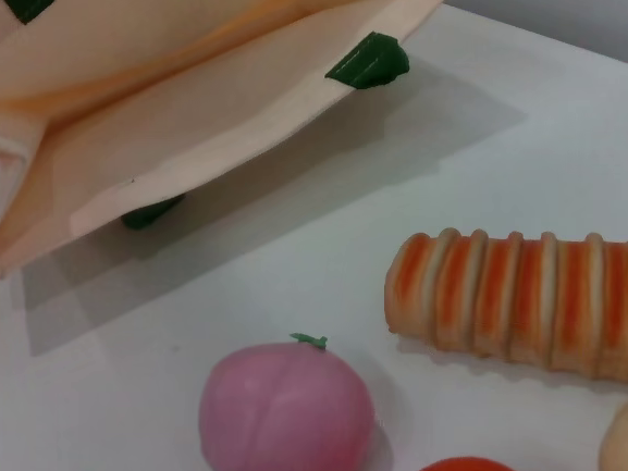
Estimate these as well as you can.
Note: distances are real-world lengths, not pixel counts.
The segment joining the spot at [438, 206] and the spot at [475, 262] has a length of 10 centimeters.
Between the spot at [419, 214] and the spot at [307, 205], the distance is 7 centimeters.
The vector from the spot at [418, 100] to the spot at [527, 83] has a length of 7 centimeters.
Seen from the camera, of the spot at [527, 83] and the spot at [419, 214] the further one is the spot at [527, 83].
Between the spot at [475, 262] and the spot at [438, 206], the one that lies farther from the camera is the spot at [438, 206].
The additional distance from the camera to the spot at [418, 100], beyond the spot at [157, 292], is 9 centimeters.
The spot at [307, 205] lies at roughly 39 centimeters from the camera.
